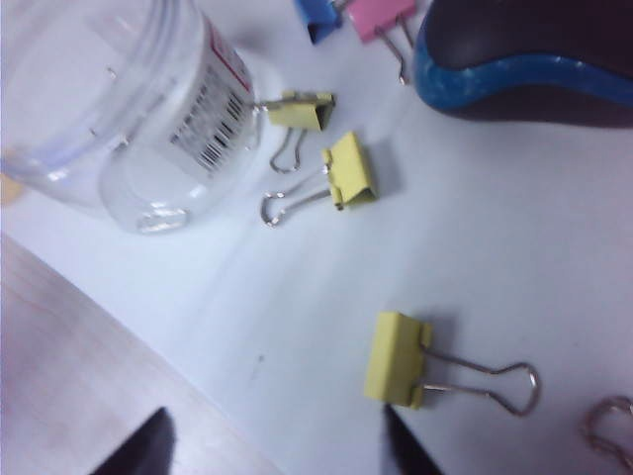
Am I right that the surface at (582, 248) is closer to the camera than the surface at (267, 235), or not? Reply YES or NO.

YES.

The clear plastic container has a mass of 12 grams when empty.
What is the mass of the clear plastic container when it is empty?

The clear plastic container has a mass of 12 grams when empty.

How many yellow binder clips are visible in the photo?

Three yellow binder clips are visible.

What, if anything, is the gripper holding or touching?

The gripper does not appear to be holding or touching anything.

Please tell me the depth of the spot near (120, 99) as seen from the camera. Answer in a sentence.

In this image, the depth of the spot near (120, 99) is roughly 15.0 centimetres.

Camera-wise, the surface at (612, 145) or the surface at (31, 182), which is closer? Answer in a sentence.

Measured from the camera, the closer of the surface at (612, 145) and the surface at (31, 182) is the surface at (612, 145).

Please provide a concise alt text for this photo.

Colourful binder clips lie scattered on a pale surface beside a clear plastic container and a dark object with a blue edge.

